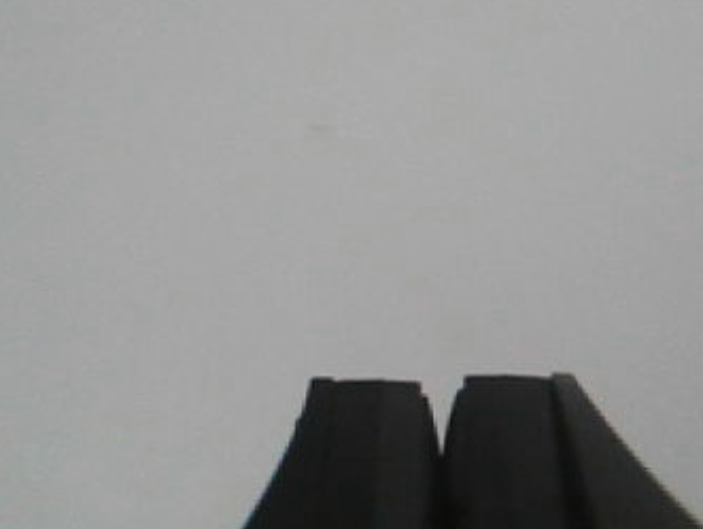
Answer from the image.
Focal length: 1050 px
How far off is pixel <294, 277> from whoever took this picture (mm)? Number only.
770
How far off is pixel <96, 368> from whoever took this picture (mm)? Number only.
789
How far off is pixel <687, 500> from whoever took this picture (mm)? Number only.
715
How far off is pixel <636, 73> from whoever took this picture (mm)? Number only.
731
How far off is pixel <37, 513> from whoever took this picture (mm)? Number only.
801
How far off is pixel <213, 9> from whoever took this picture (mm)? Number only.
758
